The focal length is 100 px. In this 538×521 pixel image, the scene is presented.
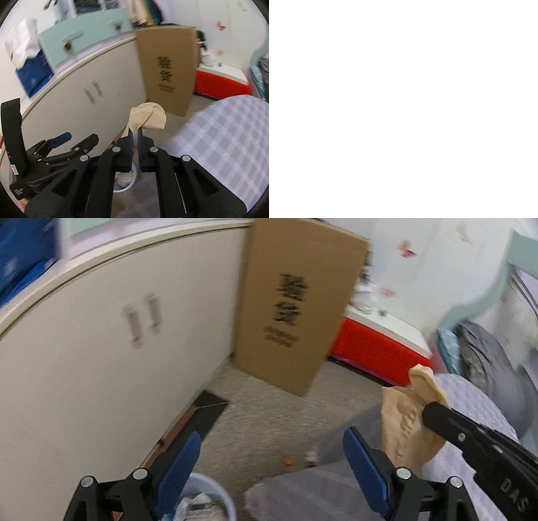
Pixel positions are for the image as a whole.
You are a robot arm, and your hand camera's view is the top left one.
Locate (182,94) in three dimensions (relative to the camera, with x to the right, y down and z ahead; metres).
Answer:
(0.403, -0.077, 0.827)

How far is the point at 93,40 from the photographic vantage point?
1.814 ft

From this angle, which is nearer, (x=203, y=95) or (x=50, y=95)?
(x=50, y=95)

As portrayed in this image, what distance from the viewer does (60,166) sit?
0.230 ft

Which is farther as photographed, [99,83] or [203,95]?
[203,95]

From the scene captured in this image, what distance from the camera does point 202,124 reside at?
161 millimetres

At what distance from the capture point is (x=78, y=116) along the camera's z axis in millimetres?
544

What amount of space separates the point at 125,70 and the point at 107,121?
1.349 feet

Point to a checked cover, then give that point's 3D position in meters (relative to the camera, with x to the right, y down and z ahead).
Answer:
[218, 134], at (0.151, 0.056, 0.136)

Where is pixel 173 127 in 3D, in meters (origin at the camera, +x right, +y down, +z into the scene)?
(0.363, 0.232, 0.927)

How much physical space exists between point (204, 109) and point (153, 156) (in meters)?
0.178

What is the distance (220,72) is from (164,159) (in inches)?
46.25

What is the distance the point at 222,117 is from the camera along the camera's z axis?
155 millimetres

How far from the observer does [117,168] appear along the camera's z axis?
6.5cm

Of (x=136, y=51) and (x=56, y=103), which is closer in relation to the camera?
(x=56, y=103)

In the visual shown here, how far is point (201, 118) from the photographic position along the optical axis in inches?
6.73

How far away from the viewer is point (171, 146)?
15.1 cm

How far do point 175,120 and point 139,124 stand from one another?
37.73 inches
